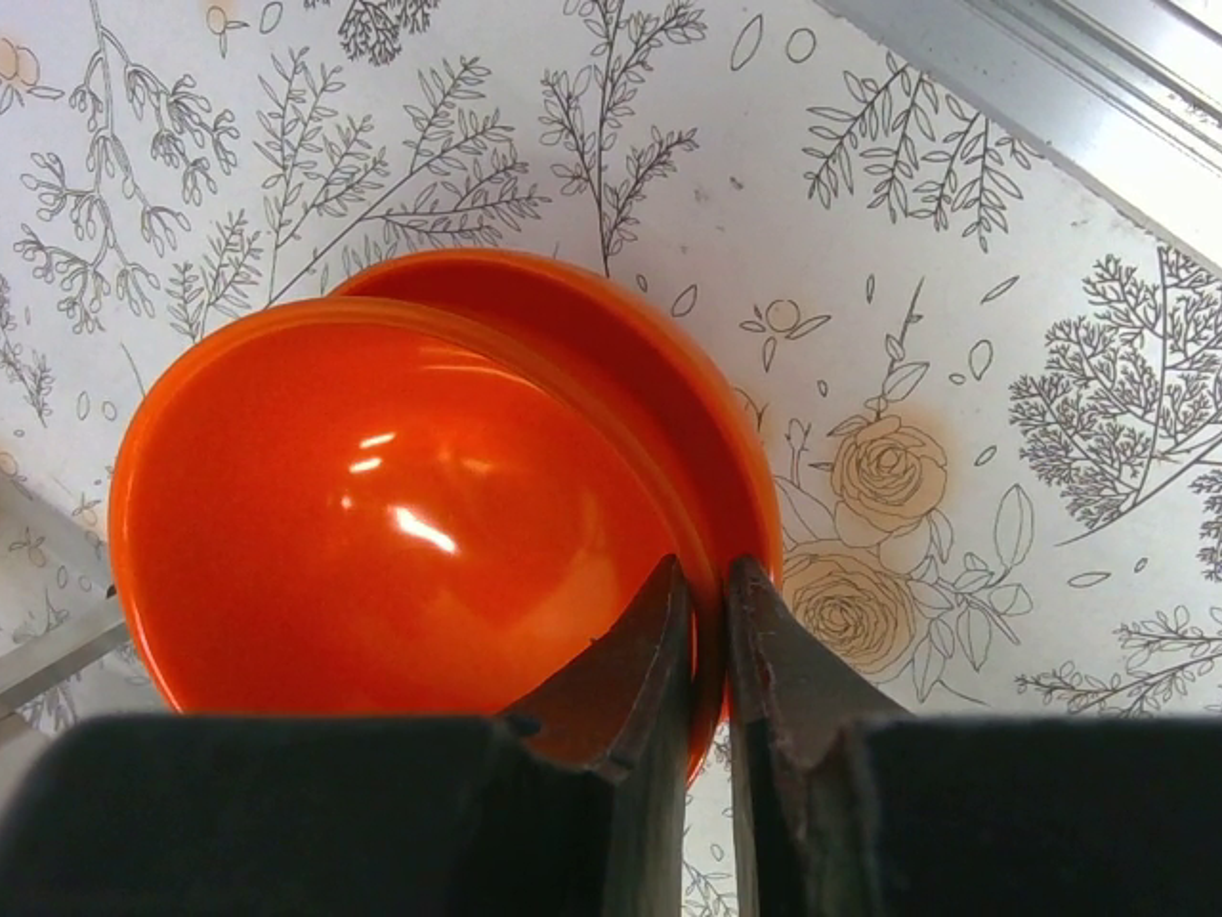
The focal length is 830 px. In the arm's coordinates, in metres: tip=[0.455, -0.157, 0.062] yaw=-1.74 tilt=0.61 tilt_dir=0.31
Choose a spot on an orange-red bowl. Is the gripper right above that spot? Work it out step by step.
Orange-red bowl: pixel (428, 457)
Spot straight below the gripper: (782, 468)
Offset right in the picture ≈ -0.061 m
Offset up in the picture ≈ 0.014 m
Picture right, in the arm's axes = (cos(yaw), sin(yaw)) = (cos(-1.74), sin(-1.74)) = (-0.168, -0.986)
Picture up, in the arm's axes = (-sin(yaw), cos(yaw)) = (0.986, -0.168)
Move = offset right × picture right + offset up × picture up = -0.061 × (-0.168, -0.986) + 0.014 × (0.986, -0.168) = (0.024, 0.058) m
New position = tip + move = (0.455, -0.157) + (0.024, 0.058) = (0.479, -0.099) m
Length of the move = √(0.024² + 0.058²) = 0.063 m
Lined up (within 0.02 m)? 0.063 ≥ 0.02, so no
